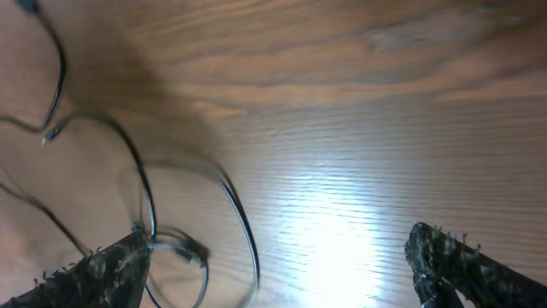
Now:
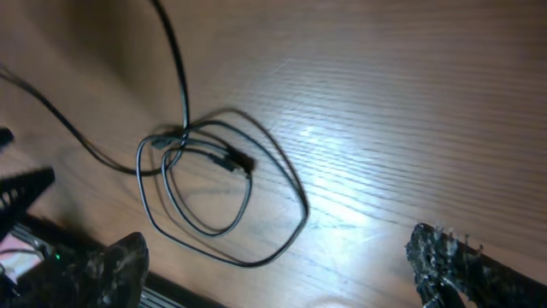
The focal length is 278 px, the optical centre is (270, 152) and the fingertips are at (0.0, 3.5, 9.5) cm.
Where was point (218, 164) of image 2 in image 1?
[181, 255]
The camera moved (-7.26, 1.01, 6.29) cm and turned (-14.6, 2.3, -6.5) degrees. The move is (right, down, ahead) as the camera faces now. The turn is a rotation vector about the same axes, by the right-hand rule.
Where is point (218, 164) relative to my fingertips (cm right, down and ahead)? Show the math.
In image 1: (181, 255)
Lens distortion: small
With the camera's turn undone = (181, 255) rotated by (14.6, -2.3, 6.5) degrees = (167, 170)
Shift in x = 167 - 218 = -51 px
Pixels from centre = 167 - 270 = -103 px
Depth = (focal length · move right - pixels from centre · move ahead) / shift = (278 · (-7.26) - (-103) · 6.29) / (-51) = (-2018.28 - (-647.87)) / (-51) = -1370.41 / (-51) = 26.9 cm
Right of the camera = (x - centre x) · depth / focal length = (218 - 270) · 26.9 / 278 = -5.0 cm
Down from the camera = (y - centre y) · depth / focal length = (164 - 152) · 26.9 / 278 = 1.2 cm
Offset = (right, down, depth) - fingertips = (-5.0, 1.2, 26.9) - (0.0, 3.5, 9.5) = (-5.0, -2.3, 17.4) cm
Between the fingers? no
